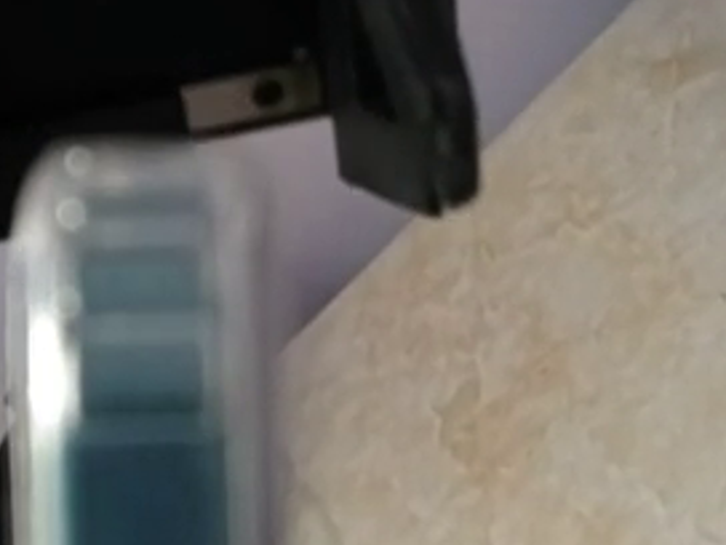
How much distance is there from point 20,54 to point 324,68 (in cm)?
5.2

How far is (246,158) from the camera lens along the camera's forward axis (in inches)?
31.23

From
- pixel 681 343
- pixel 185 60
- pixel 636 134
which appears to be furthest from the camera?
pixel 636 134

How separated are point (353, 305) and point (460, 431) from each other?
0.177 m

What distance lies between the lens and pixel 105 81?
0.230 meters

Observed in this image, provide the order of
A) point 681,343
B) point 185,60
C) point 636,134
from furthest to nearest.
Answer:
1. point 636,134
2. point 681,343
3. point 185,60

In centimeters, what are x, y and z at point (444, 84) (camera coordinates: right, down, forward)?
(1.0, -2.2, 16.3)

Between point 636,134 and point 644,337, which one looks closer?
point 644,337

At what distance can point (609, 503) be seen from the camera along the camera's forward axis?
1.610 ft

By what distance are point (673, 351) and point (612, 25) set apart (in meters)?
0.270

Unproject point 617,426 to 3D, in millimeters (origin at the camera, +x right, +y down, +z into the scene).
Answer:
(97, 57, 515)

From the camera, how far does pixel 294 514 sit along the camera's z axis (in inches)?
26.16

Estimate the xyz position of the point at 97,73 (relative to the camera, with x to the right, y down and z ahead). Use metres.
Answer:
(-0.045, -0.034, 0.229)

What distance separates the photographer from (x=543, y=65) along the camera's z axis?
79.3 cm

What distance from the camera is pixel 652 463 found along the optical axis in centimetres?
48.6

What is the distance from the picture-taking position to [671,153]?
608mm

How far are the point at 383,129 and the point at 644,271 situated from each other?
15.36 inches

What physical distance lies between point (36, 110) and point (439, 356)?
1.452ft

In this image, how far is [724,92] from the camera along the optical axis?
1.988 feet

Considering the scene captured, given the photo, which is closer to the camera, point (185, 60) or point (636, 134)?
point (185, 60)

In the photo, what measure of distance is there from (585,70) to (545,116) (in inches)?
1.26

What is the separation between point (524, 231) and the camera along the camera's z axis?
668 millimetres
